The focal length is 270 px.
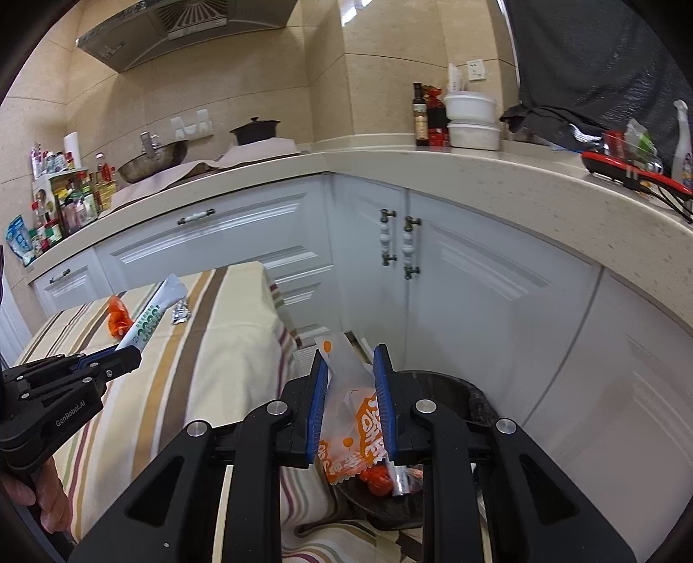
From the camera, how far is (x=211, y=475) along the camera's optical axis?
0.055 m

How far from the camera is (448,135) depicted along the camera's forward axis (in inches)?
29.64

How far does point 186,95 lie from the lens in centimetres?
80.7

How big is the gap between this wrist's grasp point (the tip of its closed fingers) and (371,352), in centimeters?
79.5

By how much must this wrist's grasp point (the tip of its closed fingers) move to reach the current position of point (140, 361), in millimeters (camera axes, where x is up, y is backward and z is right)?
(-18, -24, -164)

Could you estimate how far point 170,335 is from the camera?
12.26 inches

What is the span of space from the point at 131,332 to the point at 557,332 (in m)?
0.406

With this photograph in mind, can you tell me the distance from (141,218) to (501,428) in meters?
0.852

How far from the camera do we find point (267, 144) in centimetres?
78.7

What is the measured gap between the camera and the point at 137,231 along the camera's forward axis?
585mm

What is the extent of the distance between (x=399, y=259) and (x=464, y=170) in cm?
28.2

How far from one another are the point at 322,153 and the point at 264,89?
702 mm

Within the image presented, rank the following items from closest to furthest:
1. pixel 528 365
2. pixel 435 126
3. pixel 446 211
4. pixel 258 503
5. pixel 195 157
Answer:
pixel 258 503
pixel 528 365
pixel 446 211
pixel 435 126
pixel 195 157

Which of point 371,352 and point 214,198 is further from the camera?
point 371,352

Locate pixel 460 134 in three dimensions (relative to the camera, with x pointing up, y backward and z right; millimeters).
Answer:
(492, -676, 346)

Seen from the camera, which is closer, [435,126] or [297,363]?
[297,363]

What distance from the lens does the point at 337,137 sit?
0.898 metres

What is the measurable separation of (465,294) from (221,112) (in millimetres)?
1269

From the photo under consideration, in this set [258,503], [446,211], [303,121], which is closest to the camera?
[258,503]

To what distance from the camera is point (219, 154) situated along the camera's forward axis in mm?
1025

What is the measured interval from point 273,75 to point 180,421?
1.389 m

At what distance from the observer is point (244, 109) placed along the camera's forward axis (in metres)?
0.966

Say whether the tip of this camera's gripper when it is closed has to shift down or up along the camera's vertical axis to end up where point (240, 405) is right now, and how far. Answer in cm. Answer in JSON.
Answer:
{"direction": "down", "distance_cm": 6.9}

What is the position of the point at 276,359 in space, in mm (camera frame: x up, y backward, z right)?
(-85, -315, -91)

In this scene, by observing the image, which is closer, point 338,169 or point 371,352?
point 338,169

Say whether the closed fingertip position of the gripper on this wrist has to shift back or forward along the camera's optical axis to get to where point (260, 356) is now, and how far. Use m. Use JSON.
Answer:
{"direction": "forward", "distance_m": 0.158}

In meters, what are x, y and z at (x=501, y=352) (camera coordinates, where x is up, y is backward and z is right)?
(-0.086, -0.323, 0.212)
